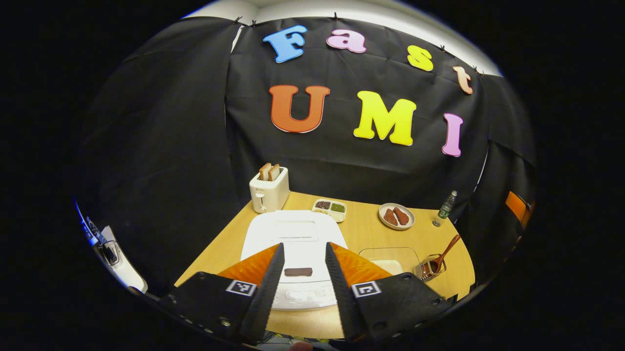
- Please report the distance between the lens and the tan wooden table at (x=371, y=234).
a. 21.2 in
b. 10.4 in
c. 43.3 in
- a
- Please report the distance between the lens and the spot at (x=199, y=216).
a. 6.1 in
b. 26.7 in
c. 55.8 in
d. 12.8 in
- b
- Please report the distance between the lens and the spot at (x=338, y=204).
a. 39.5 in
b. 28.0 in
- b
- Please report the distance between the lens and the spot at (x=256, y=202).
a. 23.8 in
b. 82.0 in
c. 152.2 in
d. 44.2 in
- a
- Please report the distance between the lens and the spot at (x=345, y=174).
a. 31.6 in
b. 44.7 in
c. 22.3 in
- a
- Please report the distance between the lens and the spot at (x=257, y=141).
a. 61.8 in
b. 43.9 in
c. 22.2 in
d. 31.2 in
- d
